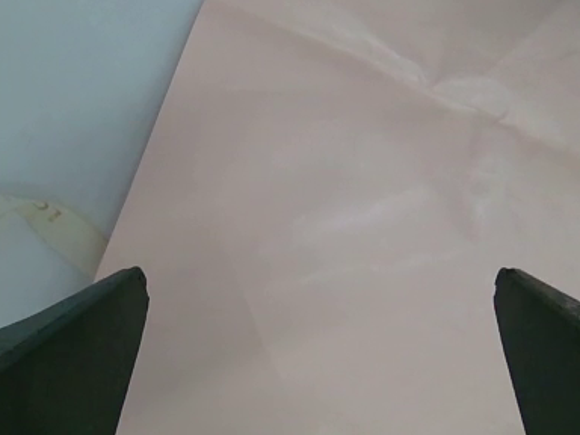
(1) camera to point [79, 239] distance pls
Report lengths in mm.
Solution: 328
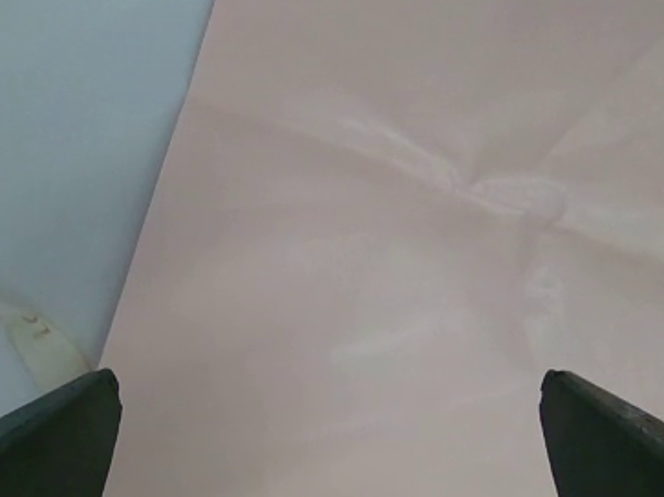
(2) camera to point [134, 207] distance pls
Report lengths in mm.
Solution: 323
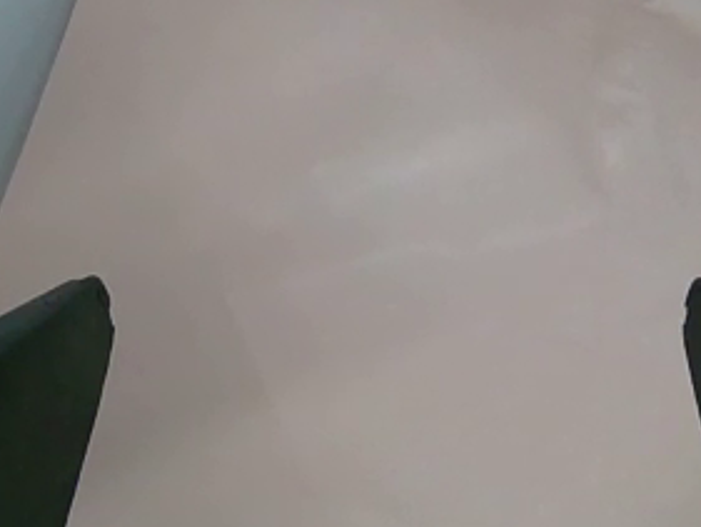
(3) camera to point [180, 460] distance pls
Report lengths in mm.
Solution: 345
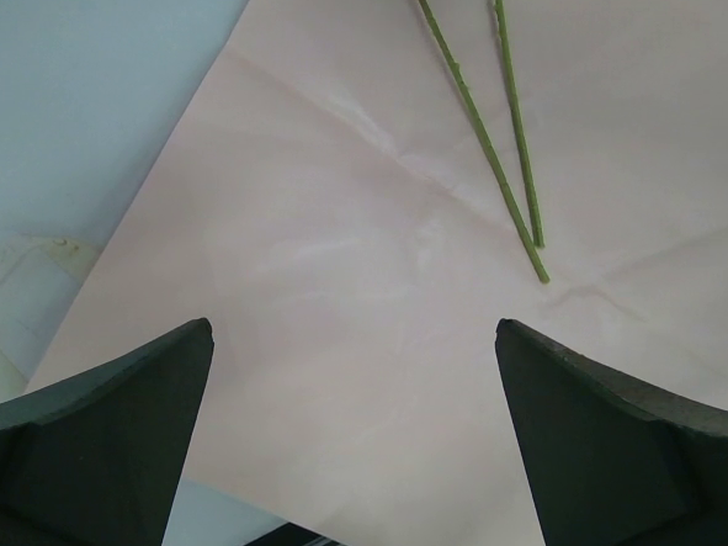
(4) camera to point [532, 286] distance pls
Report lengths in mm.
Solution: 379
